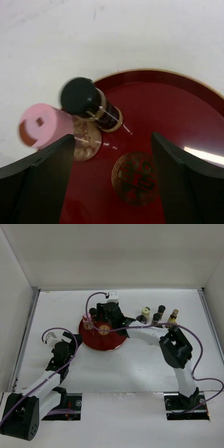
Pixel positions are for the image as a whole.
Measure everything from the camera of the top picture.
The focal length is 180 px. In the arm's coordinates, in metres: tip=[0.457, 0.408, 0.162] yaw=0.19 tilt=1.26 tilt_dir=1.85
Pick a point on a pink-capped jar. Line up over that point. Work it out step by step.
Pink-capped jar: pixel (43, 126)
Going straight down, the gripper lands at: (138, 156)
Gap right in the picture ≈ -0.074 m
Gap up in the picture ≈ 0.019 m
Picture right, in the arm's axes = (cos(yaw), sin(yaw)) = (cos(0.19), sin(0.19)) = (0.982, 0.189)
Picture up, in the arm's axes = (-sin(yaw), cos(yaw)) = (-0.189, 0.982)
Move = gap right × picture right + gap up × picture up = -0.074 × (0.982, 0.189) + 0.019 × (-0.189, 0.982) = (-0.076, 0.005) m
New position = tip + move = (0.457, 0.408) + (-0.076, 0.005) = (0.381, 0.413) m
Length of the move = √((-0.076)² + 0.005²) = 0.076 m
Lined up before the move (within 0.02 m)? 0.076 ≥ 0.02, so no
